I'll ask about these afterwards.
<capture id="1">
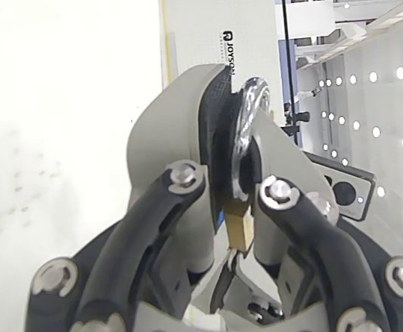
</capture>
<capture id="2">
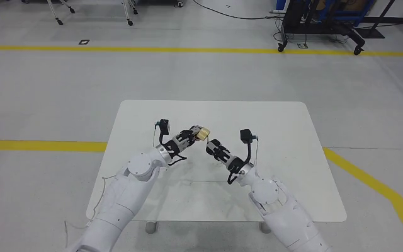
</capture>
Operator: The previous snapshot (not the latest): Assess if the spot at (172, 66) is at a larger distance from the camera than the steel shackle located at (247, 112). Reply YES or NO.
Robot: YES
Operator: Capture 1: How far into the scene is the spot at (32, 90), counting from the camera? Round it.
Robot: That's 28 centimeters.
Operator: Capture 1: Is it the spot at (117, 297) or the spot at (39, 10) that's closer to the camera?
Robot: The spot at (117, 297) is closer to the camera.
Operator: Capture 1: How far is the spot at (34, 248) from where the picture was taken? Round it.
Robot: Estimated at 30 centimeters.
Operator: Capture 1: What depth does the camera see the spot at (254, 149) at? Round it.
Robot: I'd say 12 centimeters.
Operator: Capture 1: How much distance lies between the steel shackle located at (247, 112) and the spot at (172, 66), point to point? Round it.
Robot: About 311 centimeters, straight-line.
